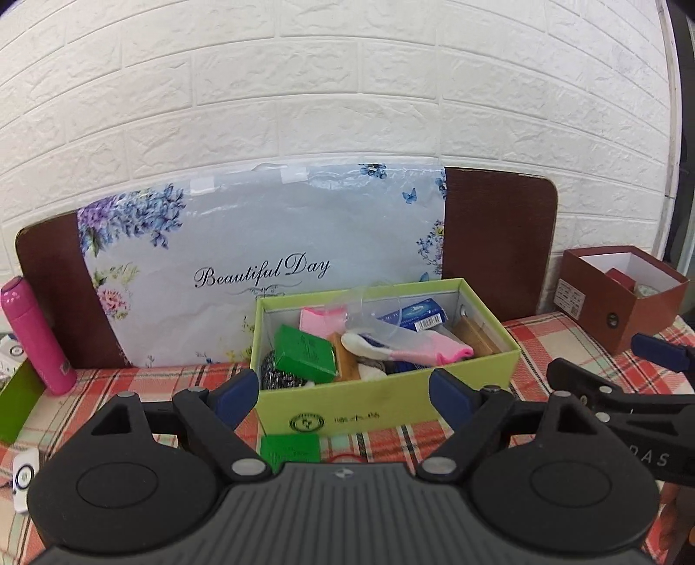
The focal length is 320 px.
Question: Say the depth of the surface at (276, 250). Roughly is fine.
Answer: 38 cm

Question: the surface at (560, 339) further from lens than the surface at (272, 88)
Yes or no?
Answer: yes

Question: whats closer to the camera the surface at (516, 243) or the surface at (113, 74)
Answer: the surface at (113, 74)

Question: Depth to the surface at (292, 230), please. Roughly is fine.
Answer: 37 cm

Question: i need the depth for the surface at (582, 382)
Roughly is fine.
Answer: 13 cm

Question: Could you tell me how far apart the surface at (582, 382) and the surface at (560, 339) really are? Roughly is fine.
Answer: 37 cm

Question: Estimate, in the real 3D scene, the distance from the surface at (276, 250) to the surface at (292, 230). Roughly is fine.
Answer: 3 cm

